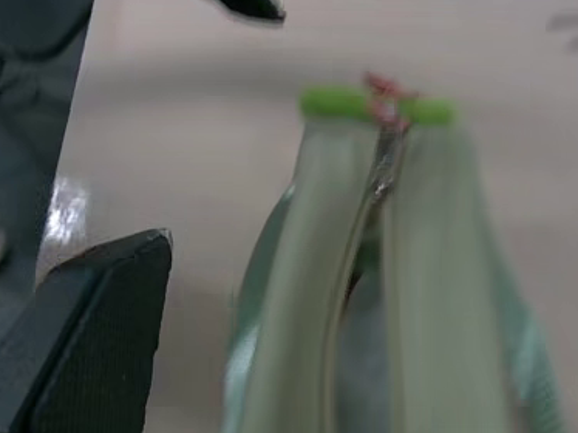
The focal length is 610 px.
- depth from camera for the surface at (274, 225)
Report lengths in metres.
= 0.285
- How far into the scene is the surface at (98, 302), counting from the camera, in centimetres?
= 7.4
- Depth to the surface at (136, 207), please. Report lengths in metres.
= 0.433
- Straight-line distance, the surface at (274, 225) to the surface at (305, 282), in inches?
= 2.2
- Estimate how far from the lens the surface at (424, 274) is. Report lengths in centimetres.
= 24.3
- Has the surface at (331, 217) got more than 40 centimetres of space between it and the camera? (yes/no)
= No
